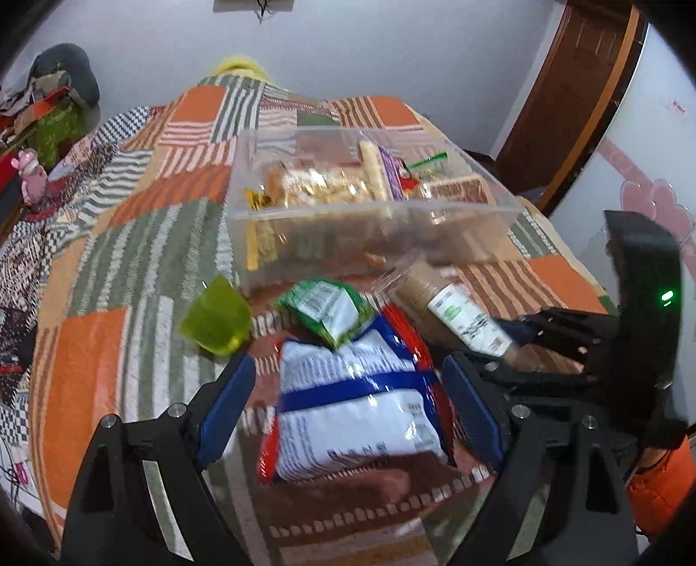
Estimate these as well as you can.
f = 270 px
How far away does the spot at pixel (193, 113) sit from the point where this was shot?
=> The depth is 46.0cm.
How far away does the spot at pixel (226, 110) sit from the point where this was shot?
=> The depth is 49.1cm.
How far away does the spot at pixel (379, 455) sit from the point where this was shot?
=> The depth is 9.3cm.
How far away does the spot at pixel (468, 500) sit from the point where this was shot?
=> The depth is 10.6cm.
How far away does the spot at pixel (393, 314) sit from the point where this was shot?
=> The depth is 13.6cm.
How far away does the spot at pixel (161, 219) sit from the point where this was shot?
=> The depth is 22.5cm.
